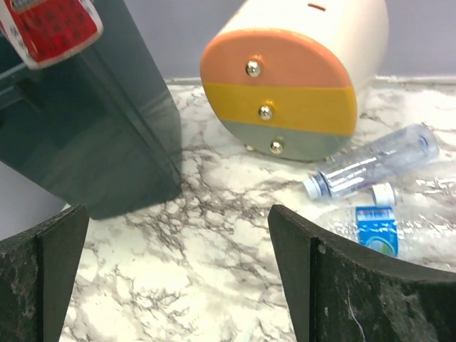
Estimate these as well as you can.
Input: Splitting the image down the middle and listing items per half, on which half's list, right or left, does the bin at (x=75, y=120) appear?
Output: left
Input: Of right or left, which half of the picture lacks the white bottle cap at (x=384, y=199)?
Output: left
